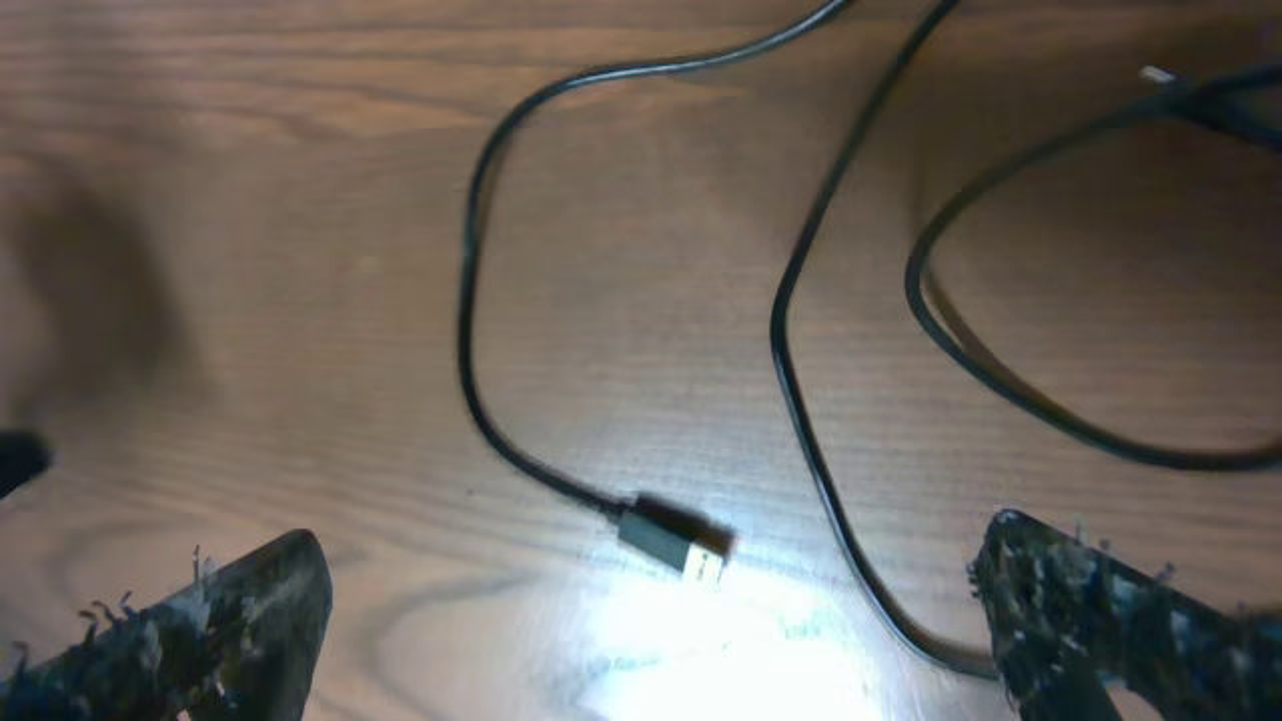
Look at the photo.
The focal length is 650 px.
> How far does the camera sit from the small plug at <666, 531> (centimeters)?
About 23.0 centimeters from the camera.
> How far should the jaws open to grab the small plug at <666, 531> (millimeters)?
Around 20 millimeters across.
